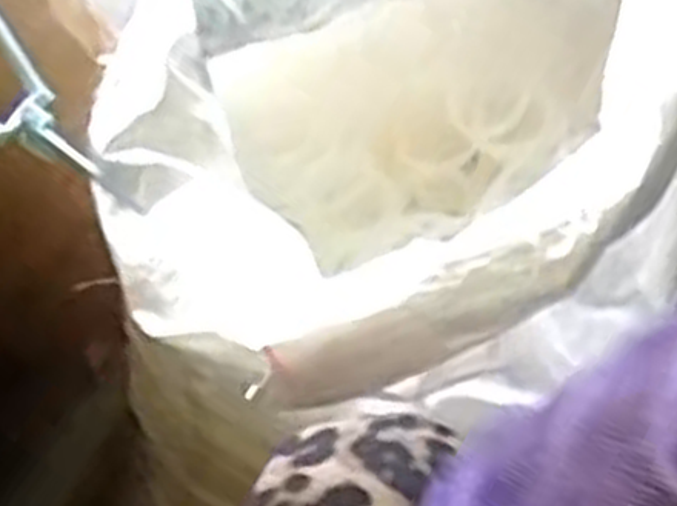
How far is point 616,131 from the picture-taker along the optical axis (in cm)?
62.4

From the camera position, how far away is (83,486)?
98.3 cm

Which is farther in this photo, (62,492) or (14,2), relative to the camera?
(62,492)

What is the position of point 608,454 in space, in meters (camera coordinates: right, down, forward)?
(0.036, 0.027, 0.159)

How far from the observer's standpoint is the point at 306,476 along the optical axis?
51.2 cm

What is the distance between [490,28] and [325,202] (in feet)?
0.522

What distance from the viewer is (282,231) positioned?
66.7cm

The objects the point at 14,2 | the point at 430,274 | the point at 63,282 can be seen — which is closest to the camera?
the point at 430,274

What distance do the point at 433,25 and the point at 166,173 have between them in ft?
0.762

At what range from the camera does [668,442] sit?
0.516 ft

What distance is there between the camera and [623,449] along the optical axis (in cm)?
15.8

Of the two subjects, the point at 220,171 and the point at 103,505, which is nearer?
the point at 220,171

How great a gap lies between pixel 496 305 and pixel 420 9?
283 millimetres

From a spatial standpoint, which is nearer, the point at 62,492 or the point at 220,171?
the point at 220,171

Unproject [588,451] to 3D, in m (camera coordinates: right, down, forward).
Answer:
(0.034, 0.027, 0.162)

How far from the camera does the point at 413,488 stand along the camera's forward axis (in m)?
0.501

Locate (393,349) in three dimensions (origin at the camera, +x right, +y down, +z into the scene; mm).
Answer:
(27, 48, 594)

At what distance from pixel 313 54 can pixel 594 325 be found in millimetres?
274

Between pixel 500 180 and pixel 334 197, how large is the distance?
111 millimetres

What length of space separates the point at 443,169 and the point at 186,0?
0.214 m

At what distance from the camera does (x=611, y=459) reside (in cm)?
15.8

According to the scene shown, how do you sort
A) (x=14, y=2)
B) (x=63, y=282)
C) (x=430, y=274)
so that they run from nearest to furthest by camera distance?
(x=430, y=274) → (x=14, y=2) → (x=63, y=282)

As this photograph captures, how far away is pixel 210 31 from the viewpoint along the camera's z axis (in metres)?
0.716
